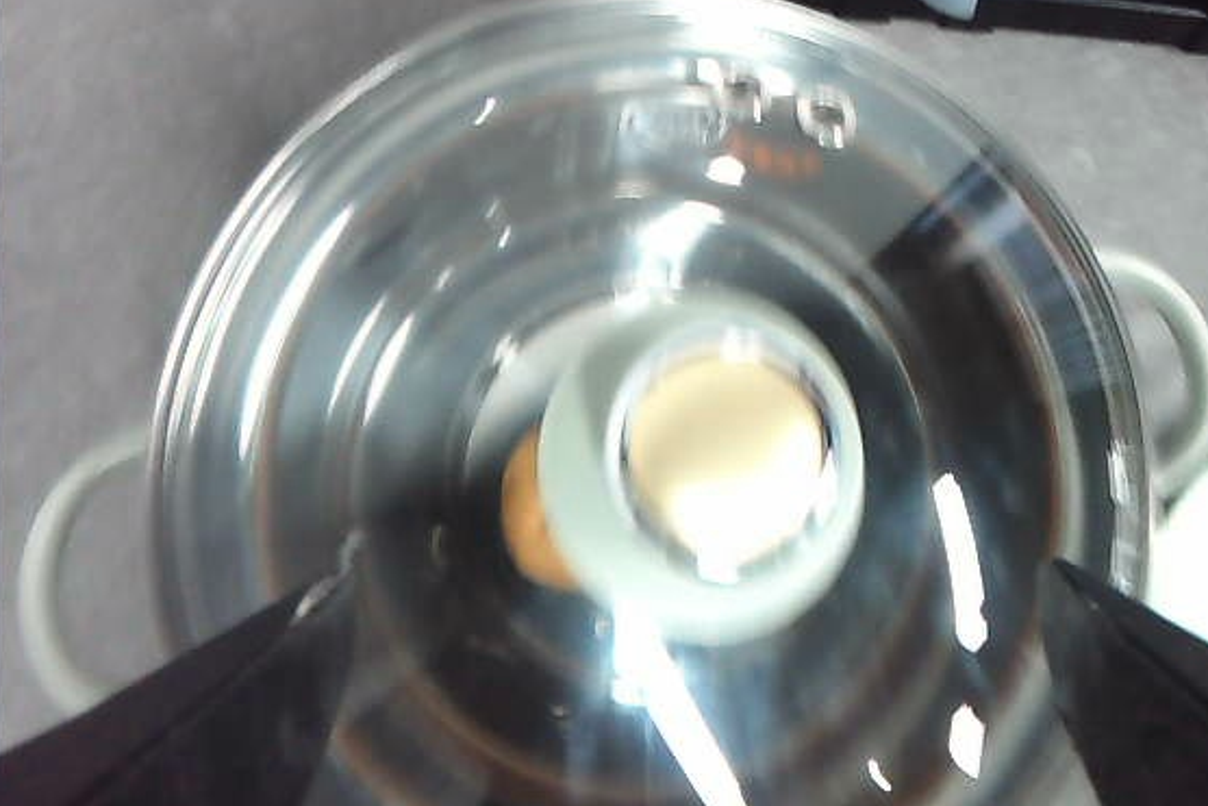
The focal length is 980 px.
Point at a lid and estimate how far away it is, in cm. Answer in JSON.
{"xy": [696, 376], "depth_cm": 18.9}
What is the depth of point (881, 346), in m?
0.35
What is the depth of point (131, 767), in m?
0.08
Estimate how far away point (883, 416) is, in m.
0.36
